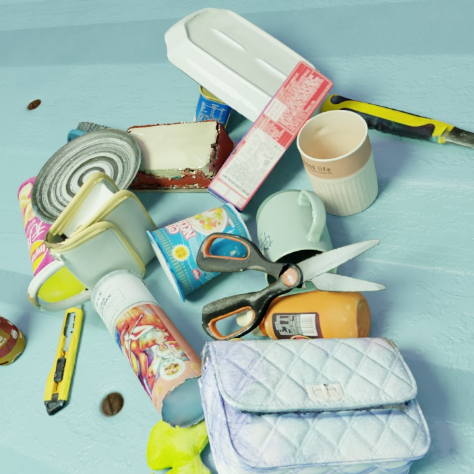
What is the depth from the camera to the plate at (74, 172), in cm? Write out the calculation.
Opposite edges: (30, 198), (140, 148)
Physical size across the line of sight ≈ 17.3 cm
Apparent size = √((140 - 30)² + (198 - 148)²) = 121 px
Focal length ≈ 620 px
Depth = focal length · physical size / apparent size = 620 · 17.3 / 121 = 88.6 cm
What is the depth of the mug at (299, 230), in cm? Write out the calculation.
Opposite edges: (256, 229), (328, 230)
Physical size across the line of sight ≈ 8.4 cm
Apparent size = √((328 - 256)² + (230 - 229)²) = 72 px
Depth = focal length · physical size / apparent size = 620 · 8.4 / 72 = 72.3 cm
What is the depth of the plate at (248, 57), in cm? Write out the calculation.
Opposite edges: (181, 18), (277, 91)
Physical size across the line of sight ≈ 17.5 cm
Apparent size = √((277 - 181)² + (91 - 18)²) = 121 px
Depth = focal length · physical size / apparent size = 620 · 17.5 / 121 = 89.7 cm
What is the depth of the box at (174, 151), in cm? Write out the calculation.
Opposite edges: (141, 151), (234, 146)
Physical size across the line of sight ≈ 13.5 cm
Apparent size = √((234 - 141)² + (151 - 146)²) = 93 px
Depth = focal length · physical size / apparent size = 620 · 13.5 / 93 = 90.0 cm
